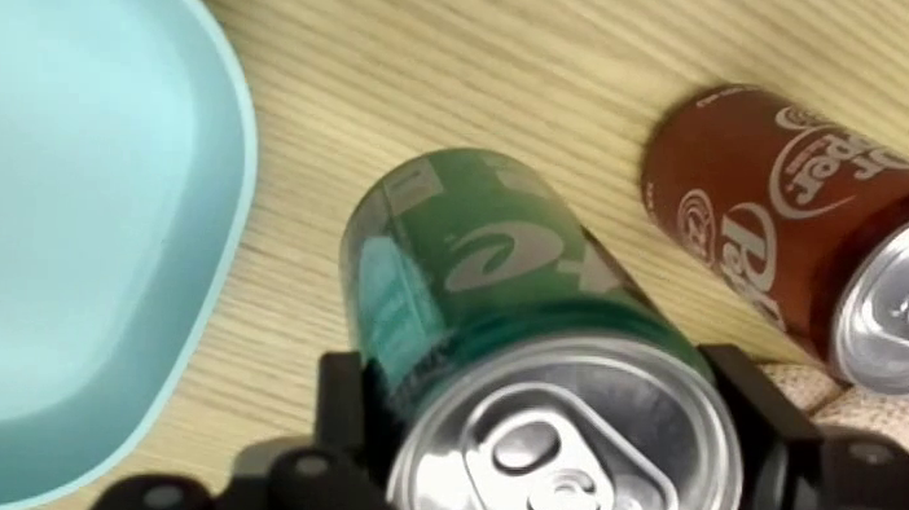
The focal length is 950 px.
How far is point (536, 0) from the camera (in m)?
0.283
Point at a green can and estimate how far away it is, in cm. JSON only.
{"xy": [478, 269], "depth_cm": 15.4}
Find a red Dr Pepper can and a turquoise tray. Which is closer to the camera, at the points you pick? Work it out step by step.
Red Dr Pepper can: at (863, 247), depth ≈ 22.8 cm
Turquoise tray: at (22, 124), depth ≈ 27.2 cm
Comparison: 22.8 < 27.2
Closer: red Dr Pepper can
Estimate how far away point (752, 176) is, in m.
0.262
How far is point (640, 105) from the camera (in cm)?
30.7
